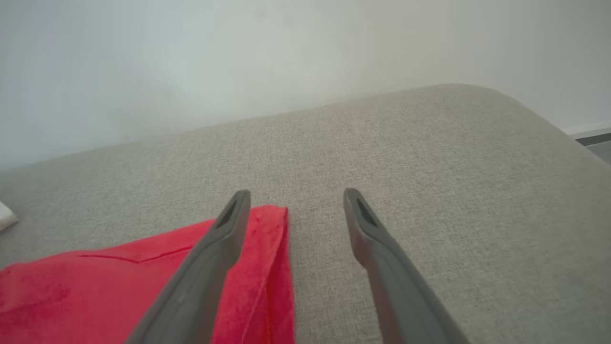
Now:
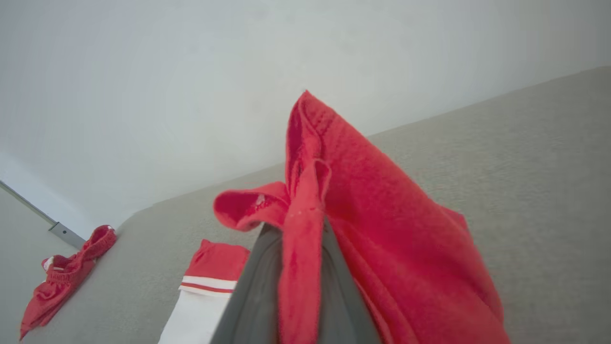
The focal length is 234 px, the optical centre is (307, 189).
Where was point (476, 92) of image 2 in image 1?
[345, 87]
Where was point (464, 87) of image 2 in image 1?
[333, 79]
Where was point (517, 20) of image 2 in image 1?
[389, 12]
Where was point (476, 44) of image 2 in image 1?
[347, 30]
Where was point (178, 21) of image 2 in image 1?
out of view
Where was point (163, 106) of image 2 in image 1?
out of view
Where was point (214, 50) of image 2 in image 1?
out of view
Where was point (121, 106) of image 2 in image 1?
out of view
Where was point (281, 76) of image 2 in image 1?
[93, 16]
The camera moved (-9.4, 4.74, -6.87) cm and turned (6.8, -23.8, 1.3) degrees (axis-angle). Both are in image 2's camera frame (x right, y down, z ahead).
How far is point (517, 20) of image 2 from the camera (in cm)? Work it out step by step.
Same point in image 1: (389, 12)
Lens distortion: too large to triangulate
Depth: about 36.3 cm
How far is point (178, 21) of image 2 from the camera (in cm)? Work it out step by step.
Same point in image 1: out of view, so can't triangulate
Depth: about 45.4 cm
